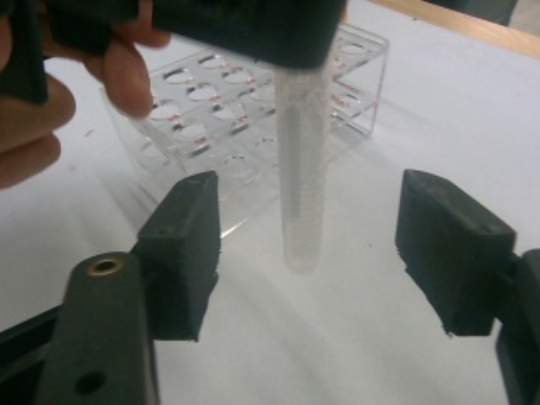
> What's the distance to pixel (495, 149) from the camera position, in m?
Around 0.259 m.
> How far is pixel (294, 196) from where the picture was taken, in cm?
Maybe 12.1 cm.
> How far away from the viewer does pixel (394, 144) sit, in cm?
26.9 cm or so.
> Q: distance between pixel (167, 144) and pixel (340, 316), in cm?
Straight line: 11.9 cm.
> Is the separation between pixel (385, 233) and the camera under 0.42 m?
yes
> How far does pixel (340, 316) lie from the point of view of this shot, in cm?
The depth is 18.4 cm.
